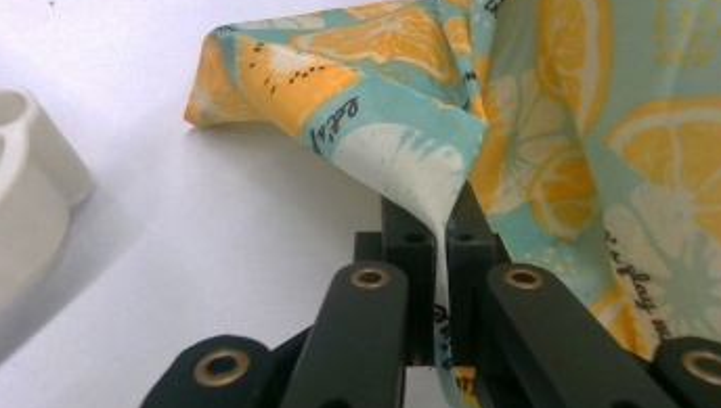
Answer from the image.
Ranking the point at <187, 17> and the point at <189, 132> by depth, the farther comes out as the point at <187, 17>.
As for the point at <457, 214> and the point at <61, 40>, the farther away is the point at <61, 40>.
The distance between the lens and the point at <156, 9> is 20 cm.
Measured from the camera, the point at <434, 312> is 9 cm away.
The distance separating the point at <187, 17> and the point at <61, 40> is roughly 5 cm.
